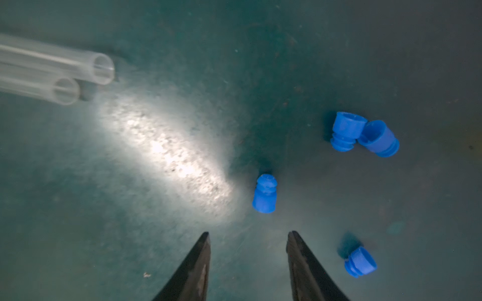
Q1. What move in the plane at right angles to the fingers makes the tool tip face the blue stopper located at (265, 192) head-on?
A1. right: 1.1 cm and up: 1.3 cm

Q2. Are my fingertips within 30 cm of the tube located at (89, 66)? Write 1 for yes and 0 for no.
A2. 1

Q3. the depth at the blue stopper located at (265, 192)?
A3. 11.1 cm

